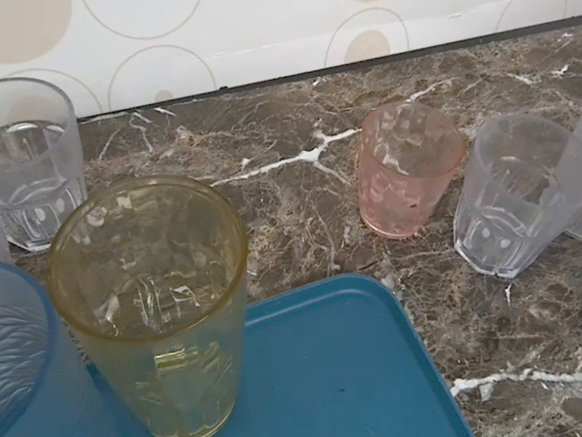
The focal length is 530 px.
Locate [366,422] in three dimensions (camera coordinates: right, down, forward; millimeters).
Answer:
(48, 118, 331)

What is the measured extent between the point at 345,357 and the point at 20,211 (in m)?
0.233

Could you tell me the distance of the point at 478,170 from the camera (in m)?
0.352

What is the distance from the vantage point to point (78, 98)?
0.504m

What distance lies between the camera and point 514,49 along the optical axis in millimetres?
577

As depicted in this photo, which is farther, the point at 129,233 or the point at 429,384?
the point at 429,384

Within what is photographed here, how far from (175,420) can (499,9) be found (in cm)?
55.6

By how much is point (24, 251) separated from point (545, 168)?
1.291 ft

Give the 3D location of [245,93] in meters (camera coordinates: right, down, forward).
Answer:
(-0.042, -0.113, 0.515)

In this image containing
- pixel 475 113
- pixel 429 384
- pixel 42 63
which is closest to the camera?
pixel 429 384

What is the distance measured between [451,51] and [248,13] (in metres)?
0.226

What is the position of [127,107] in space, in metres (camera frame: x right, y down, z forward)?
(-0.158, -0.101, 0.525)

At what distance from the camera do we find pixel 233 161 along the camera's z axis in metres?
0.462

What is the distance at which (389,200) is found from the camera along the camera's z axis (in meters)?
0.384

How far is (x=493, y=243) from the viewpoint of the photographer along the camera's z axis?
0.379m

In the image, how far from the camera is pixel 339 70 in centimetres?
54.2

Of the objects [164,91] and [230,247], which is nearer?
[230,247]

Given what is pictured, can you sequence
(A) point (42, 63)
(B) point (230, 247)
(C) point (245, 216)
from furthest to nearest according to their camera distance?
(A) point (42, 63) > (C) point (245, 216) > (B) point (230, 247)

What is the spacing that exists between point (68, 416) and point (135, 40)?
34.9cm

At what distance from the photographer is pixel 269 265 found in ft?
1.323

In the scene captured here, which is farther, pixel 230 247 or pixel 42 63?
pixel 42 63

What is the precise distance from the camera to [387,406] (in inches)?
13.30

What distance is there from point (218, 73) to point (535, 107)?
1.046ft
